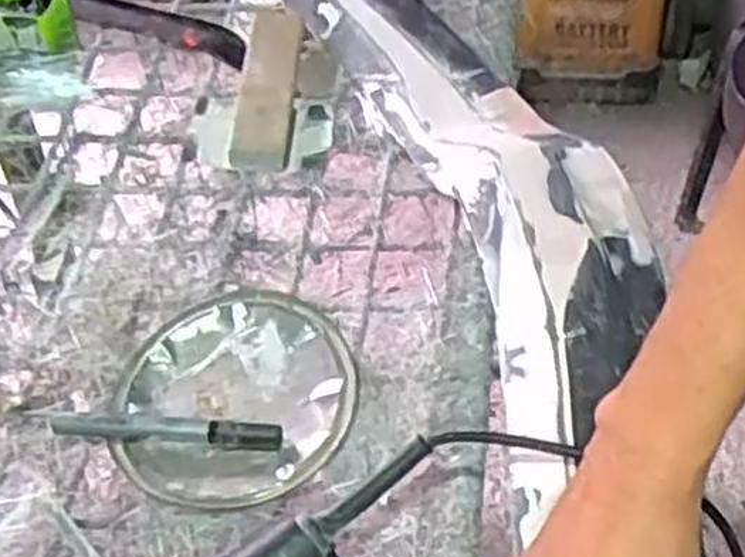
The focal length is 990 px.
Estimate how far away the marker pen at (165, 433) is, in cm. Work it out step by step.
Edge pixels: (48, 425), (284, 439)
Real span across the line of sight: about 14.5 cm
Span in pixels = sqrt((284 - 48)^2 + (439 - 425)^2) = 236 px
Distance = focal length * real span / span in pixels = 990 * 14.5 / 236 = 60.8 cm
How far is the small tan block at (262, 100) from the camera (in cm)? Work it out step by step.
Edge pixels: (277, 7), (256, 171)
Real span across the line of sight: about 13.3 cm
Span in pixels = sqrt((277 - 256)^2 + (171 - 7)^2) = 165 px
Distance = focal length * real span / span in pixels = 990 * 13.3 / 165 = 79.8 cm
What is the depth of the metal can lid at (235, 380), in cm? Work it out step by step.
Edge pixels: (111, 399), (359, 399)
Real span across the line of sight: about 15.6 cm
Span in pixels = 359 - 111 = 248 px
Distance = focal length * real span / span in pixels = 990 * 15.6 / 248 = 62.3 cm
